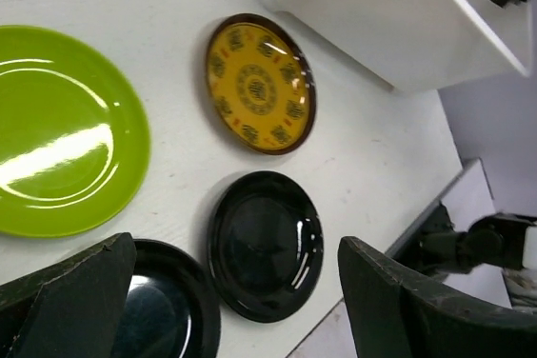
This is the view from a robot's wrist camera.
How far should the hand move laterally to line up with the green plate seen at (50, 133), in inches?

Left: 5.5 inches.

Is the gold-amber patterned plate seen at (260, 84) rightward of where the gripper currently is? (yes/no)

Yes.

gripper pushed 7 inches where it points... still short of the gold-amber patterned plate seen at (260, 84)? (yes/no)

Yes.

